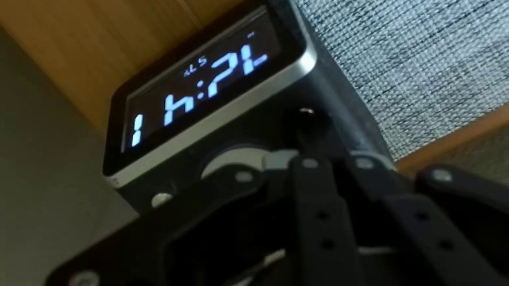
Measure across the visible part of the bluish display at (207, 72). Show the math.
True size ≈ 7.8 cm
Opposite edges: (125, 126), (273, 29)
Size in the image = √((273 − 125)² + (126 − 29)²) = 177 px
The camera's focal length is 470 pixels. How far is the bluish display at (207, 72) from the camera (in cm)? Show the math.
Distance from the camera = focal length × true size / size in the image = 470 × 7.8 / 177 = 20.7 cm
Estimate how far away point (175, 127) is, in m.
0.19
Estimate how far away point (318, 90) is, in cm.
17.3
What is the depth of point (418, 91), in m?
0.23
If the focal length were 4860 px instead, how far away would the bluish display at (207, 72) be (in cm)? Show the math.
Distance from the camera = focal length × true size / size in the image = 4860 × 7.8 / 177 = 214.2 cm
